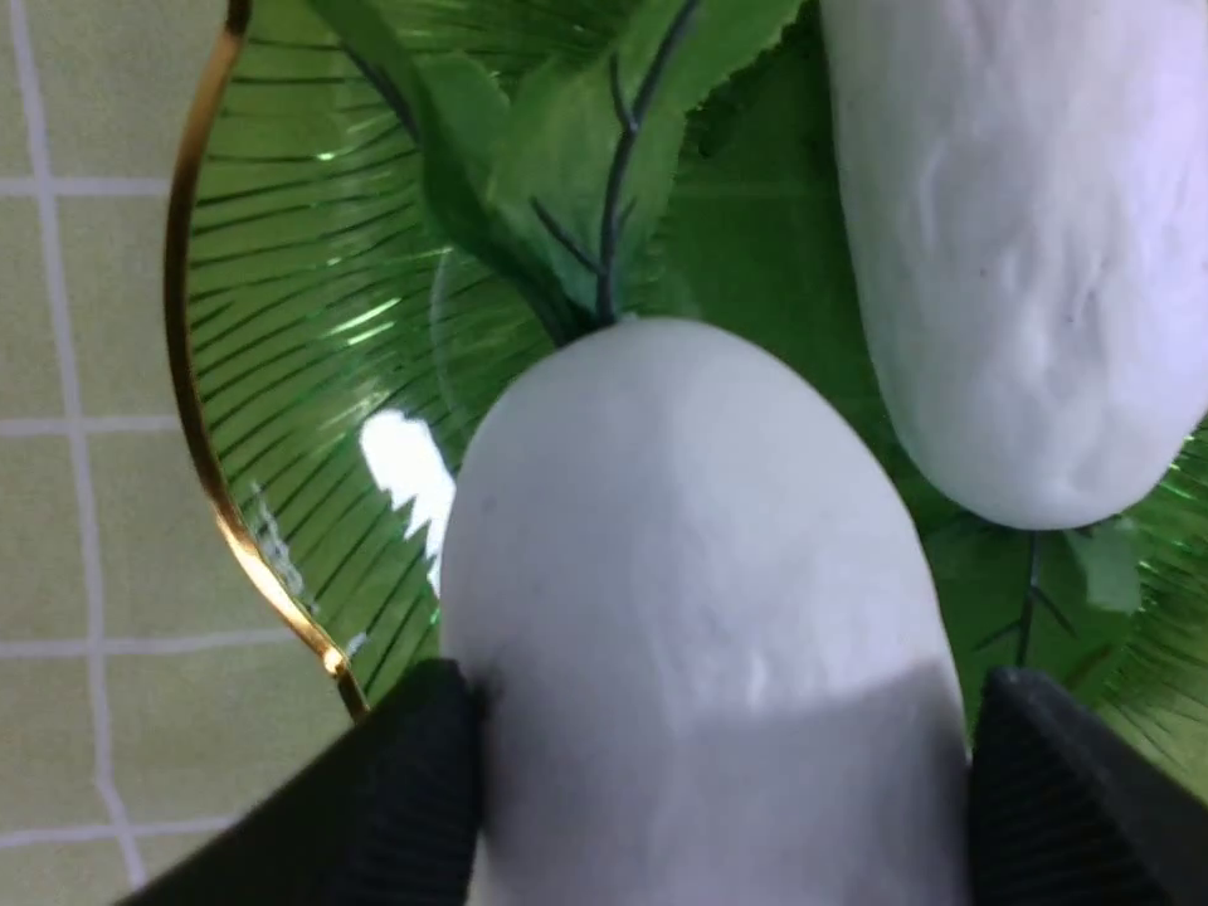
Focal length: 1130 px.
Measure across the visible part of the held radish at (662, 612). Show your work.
Real size ≈ 5.1 cm
Edge pixels: (443, 612), (939, 612)
Size in pixels = 939 - 443 = 496 px
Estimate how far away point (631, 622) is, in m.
0.10
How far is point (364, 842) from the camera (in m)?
0.08
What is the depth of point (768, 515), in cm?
10.6
